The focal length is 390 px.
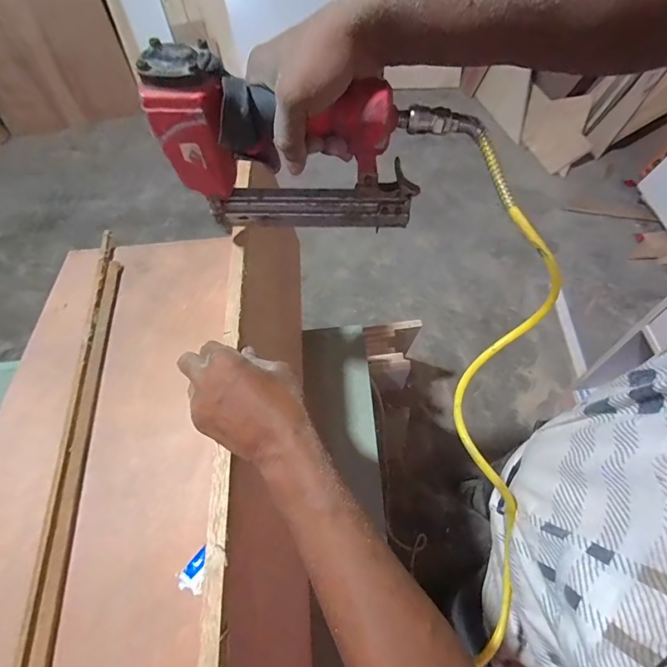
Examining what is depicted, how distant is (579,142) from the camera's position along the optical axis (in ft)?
6.714

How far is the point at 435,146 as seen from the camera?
214.3 cm

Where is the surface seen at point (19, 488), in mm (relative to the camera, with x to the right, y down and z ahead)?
(-479, 237, 613)

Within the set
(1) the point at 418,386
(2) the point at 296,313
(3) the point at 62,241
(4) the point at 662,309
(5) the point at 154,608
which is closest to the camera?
(5) the point at 154,608

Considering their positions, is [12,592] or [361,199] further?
[12,592]

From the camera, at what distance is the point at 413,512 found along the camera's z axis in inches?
50.93

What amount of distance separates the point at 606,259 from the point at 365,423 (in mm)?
1726

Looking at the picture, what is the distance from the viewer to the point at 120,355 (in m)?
0.671

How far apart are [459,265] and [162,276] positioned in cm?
145.7

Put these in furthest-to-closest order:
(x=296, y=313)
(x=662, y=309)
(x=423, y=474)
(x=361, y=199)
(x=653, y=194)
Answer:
(x=653, y=194) > (x=423, y=474) > (x=662, y=309) > (x=296, y=313) > (x=361, y=199)

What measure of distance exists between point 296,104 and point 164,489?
536 millimetres

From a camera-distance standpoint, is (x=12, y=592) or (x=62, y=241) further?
(x=62, y=241)

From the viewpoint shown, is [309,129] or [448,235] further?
[448,235]

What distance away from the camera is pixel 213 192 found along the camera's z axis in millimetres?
379

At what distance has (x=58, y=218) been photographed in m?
2.277

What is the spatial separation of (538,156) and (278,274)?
2.099 meters

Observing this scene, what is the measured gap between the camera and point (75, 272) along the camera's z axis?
2.779 ft

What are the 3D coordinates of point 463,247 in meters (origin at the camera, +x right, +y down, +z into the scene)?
(0.640, -0.421, 1.919)

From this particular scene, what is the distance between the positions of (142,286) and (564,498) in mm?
772

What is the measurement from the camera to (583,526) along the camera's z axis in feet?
0.903

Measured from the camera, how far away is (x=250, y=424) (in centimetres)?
30.8

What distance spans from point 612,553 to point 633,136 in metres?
2.457

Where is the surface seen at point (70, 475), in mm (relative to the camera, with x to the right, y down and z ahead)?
(-391, 214, 597)
